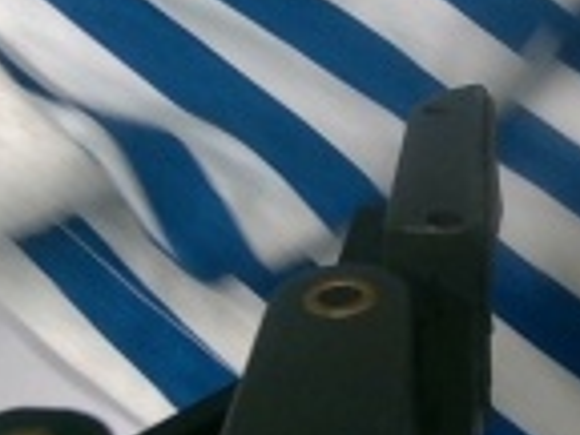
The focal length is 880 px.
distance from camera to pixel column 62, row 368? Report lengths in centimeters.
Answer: 12.8cm, roughly.
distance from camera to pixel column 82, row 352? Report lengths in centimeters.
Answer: 12.8cm, roughly.
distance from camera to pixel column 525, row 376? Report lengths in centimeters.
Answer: 11.7cm, roughly.
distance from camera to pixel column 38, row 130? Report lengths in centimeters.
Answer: 13.5cm, roughly.
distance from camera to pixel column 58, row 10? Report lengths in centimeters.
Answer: 15.4cm, roughly.
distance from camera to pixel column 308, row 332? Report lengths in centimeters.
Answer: 7.1cm, roughly.
